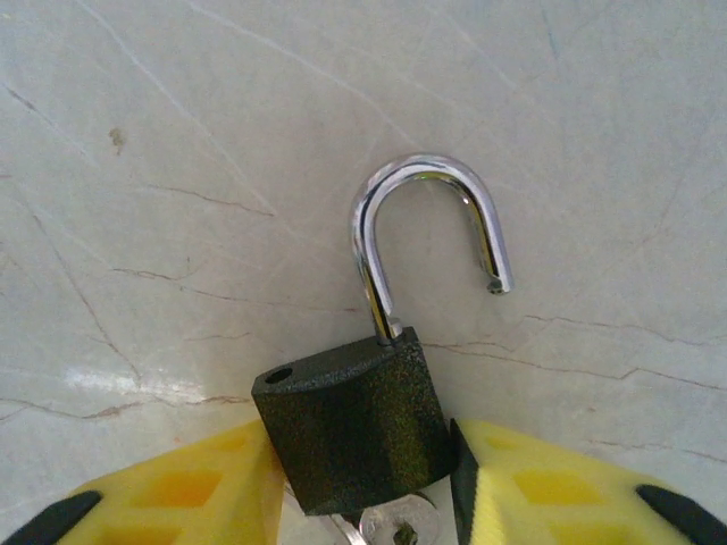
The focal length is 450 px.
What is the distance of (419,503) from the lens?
93 millimetres

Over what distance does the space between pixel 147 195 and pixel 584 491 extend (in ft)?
0.29

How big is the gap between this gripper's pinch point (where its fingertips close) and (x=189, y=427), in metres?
0.04

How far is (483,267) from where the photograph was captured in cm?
8.4

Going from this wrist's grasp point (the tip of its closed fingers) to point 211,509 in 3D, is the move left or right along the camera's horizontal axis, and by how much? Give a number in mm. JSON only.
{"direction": "left", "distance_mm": 21}

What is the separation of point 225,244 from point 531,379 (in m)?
0.07

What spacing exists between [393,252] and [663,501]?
0.06 meters

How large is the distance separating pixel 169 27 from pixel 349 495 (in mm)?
86

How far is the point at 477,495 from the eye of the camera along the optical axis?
0.07 m

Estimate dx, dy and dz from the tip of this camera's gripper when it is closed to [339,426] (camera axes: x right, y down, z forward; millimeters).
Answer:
(-5, -9, -16)

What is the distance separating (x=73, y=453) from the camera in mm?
95

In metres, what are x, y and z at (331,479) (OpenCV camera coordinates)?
(-0.005, 0.036, 0.078)

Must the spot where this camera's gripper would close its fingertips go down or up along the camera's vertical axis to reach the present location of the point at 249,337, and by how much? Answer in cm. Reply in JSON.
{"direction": "up", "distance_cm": 2.3}

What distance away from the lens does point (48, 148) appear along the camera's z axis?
0.260ft

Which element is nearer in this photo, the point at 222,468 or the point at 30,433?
the point at 222,468

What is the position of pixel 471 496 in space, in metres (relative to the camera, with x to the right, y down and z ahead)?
(0.019, 0.037, 0.074)

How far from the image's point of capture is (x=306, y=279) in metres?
0.09

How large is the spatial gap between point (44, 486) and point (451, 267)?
0.10 meters

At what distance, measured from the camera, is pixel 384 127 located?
7.8 cm

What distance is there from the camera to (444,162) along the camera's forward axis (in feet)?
0.26

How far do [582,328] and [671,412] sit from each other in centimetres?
2.8

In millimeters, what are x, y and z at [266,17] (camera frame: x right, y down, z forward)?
(-15, -43, 74)

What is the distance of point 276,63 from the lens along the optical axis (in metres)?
0.08

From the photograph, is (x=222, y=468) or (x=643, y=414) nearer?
(x=222, y=468)
